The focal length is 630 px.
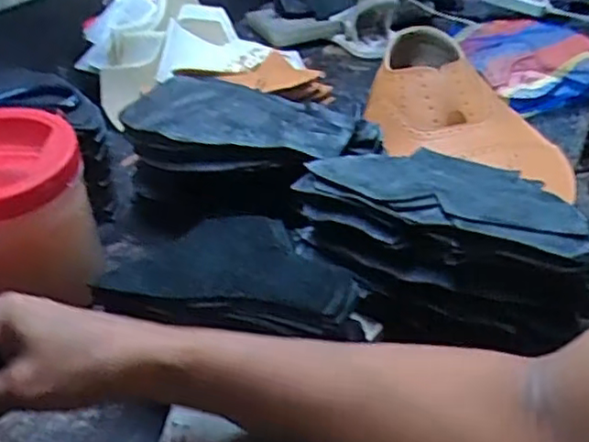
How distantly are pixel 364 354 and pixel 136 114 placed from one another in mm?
338

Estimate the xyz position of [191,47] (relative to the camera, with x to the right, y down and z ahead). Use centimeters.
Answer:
(-14.0, -23.7, 86.2)

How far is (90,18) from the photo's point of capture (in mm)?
798

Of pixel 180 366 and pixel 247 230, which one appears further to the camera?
pixel 247 230

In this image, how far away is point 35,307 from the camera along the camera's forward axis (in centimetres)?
33.4

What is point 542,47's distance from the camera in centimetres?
80.9

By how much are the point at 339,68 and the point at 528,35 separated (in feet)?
0.861

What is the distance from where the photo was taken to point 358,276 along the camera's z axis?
1.471ft

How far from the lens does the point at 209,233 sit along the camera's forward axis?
437mm

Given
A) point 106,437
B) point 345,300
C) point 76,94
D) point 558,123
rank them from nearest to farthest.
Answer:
1. point 345,300
2. point 106,437
3. point 76,94
4. point 558,123

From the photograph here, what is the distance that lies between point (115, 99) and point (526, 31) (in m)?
0.549

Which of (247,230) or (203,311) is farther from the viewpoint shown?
(247,230)

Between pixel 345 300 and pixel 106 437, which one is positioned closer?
pixel 345 300

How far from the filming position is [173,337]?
34.4 cm

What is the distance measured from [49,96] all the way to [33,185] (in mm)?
202

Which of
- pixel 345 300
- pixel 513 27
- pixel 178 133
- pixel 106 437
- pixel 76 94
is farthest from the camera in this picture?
pixel 513 27

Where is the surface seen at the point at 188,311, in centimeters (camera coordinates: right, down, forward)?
(-6.4, 5.5, 38.3)

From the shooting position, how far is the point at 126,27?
2.662ft

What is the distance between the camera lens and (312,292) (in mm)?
377

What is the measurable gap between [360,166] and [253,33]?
0.649 m

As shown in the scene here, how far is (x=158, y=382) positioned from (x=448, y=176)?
0.254 m

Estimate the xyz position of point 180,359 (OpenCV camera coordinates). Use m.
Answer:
(-0.059, 0.072, 0.329)

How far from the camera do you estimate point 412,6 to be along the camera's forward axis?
99.0cm
